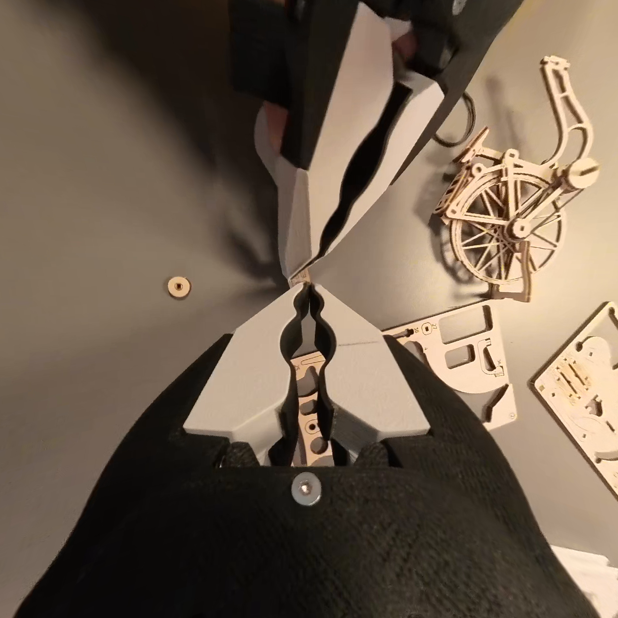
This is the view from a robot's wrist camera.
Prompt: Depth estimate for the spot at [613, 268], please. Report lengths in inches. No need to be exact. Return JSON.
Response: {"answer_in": 8}

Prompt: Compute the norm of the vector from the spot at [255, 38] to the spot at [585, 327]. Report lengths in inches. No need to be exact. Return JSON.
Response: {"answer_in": 11}

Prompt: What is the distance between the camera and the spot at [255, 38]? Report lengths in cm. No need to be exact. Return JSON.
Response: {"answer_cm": 8}

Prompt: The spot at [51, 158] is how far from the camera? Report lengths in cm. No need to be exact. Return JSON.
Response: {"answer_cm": 13}

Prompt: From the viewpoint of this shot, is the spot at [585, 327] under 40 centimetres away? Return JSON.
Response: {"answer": true}

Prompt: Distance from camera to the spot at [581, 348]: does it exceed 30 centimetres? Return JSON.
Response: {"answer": false}

